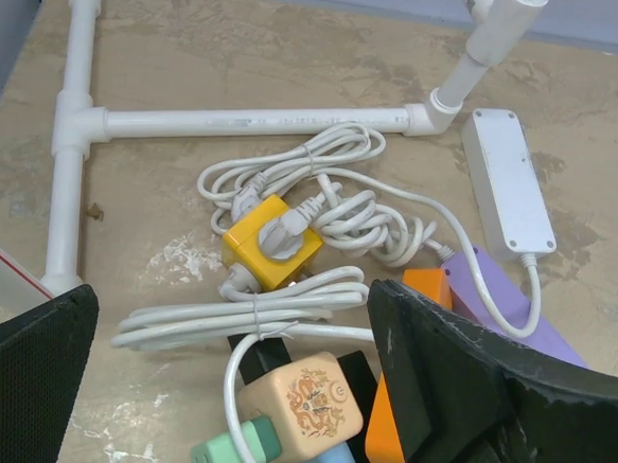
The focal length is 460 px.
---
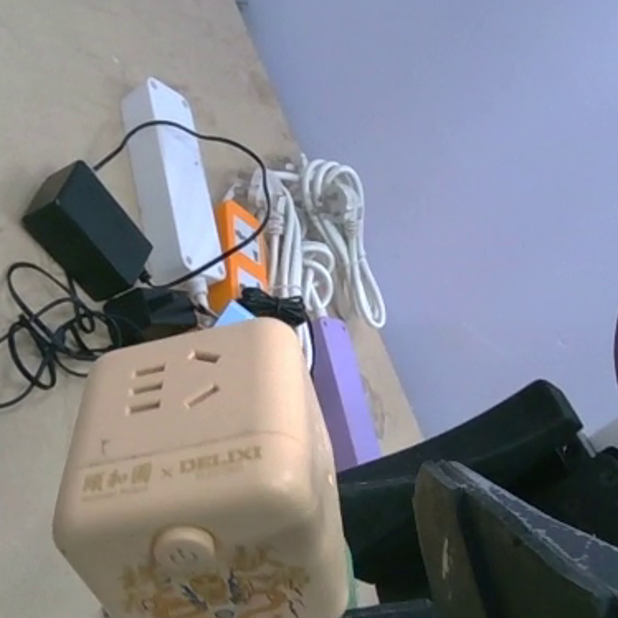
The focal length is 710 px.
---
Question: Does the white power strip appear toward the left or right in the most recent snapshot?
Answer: left

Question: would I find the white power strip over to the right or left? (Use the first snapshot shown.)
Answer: right

